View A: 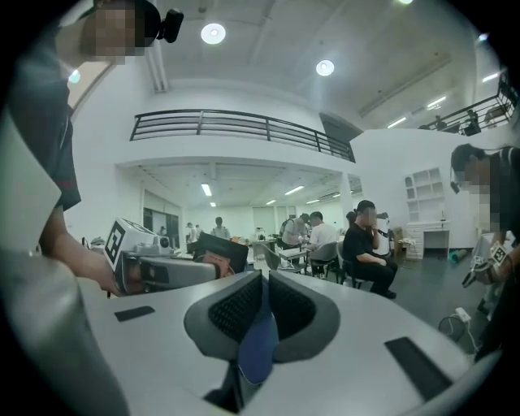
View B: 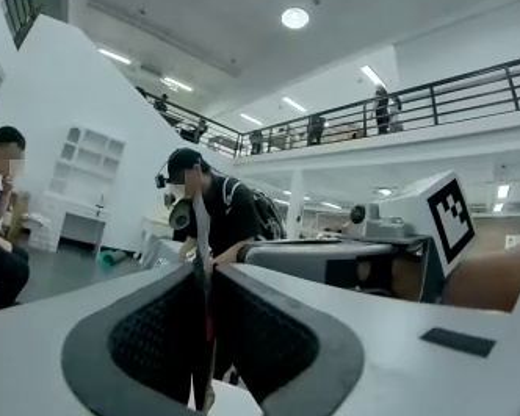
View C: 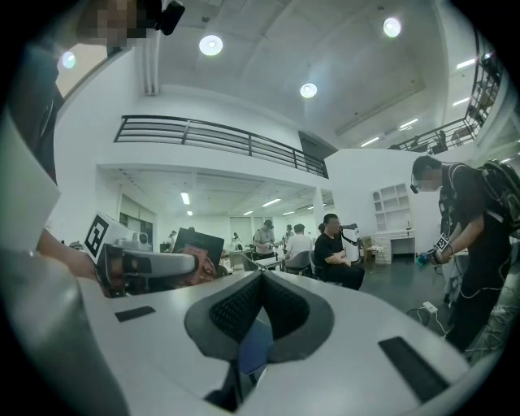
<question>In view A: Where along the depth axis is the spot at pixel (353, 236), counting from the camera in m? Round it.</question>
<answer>1.2 metres.</answer>
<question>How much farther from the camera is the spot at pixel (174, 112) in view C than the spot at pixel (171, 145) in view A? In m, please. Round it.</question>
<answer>0.4 metres.</answer>
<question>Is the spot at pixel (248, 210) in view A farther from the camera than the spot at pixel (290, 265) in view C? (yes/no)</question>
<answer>Yes.</answer>
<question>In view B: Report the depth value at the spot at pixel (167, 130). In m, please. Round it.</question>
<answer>4.6 metres.</answer>
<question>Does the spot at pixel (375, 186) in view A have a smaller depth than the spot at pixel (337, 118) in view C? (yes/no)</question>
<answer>Yes.</answer>
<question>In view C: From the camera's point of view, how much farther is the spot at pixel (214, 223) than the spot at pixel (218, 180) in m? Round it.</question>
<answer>3.4 metres.</answer>
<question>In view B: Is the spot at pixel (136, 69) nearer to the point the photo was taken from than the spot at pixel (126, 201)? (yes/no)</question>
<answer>No.</answer>
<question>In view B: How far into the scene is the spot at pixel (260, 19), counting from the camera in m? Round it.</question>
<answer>5.3 metres.</answer>
